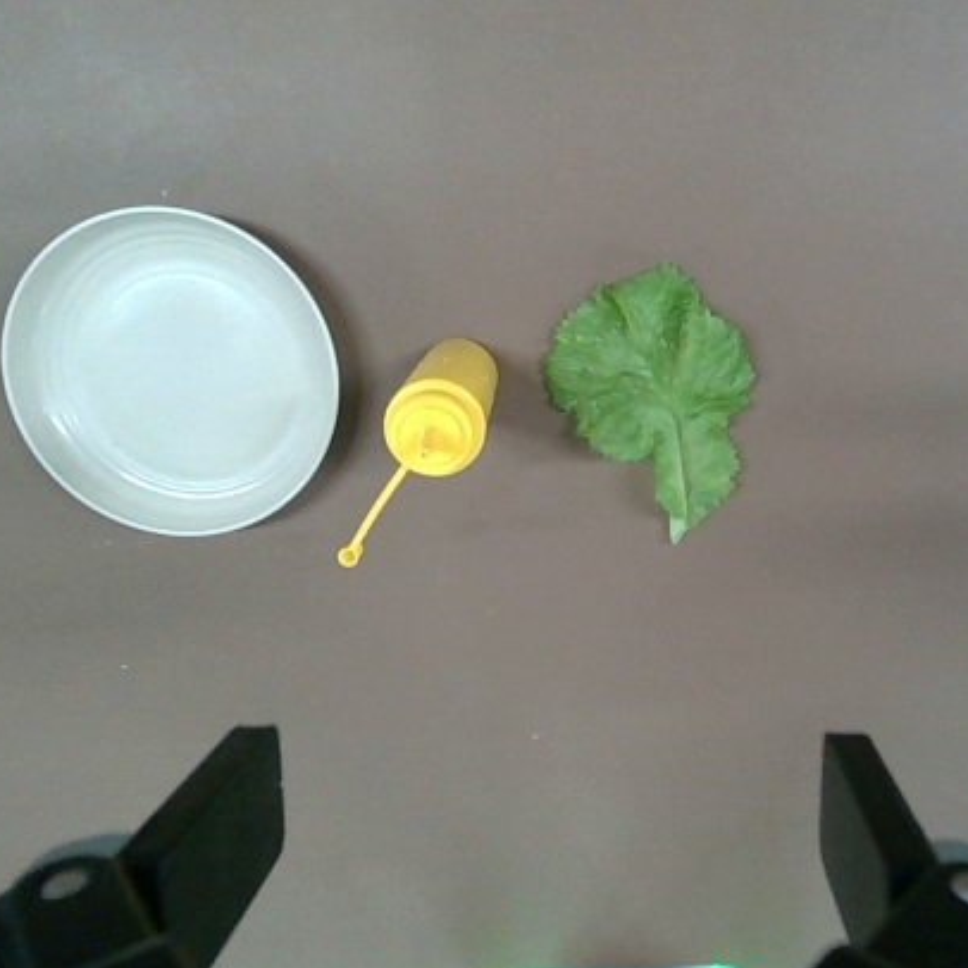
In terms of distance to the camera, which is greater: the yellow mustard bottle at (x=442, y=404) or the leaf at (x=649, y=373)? The leaf.
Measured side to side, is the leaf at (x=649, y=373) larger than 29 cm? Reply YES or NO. NO.
